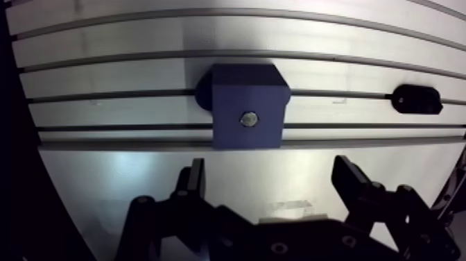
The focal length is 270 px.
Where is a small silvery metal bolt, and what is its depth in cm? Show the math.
Pixel: (249, 119)
Edges: (240, 119), (258, 119)
Size in the image = 258 - 240 = 18 px
True size: about 1.9 cm
Distance from the camera = focal length * true size / size in the image = 270 * 1.9 / 18 = 28.5 cm
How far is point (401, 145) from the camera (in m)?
0.371
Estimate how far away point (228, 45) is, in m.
0.297
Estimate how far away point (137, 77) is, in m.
0.315
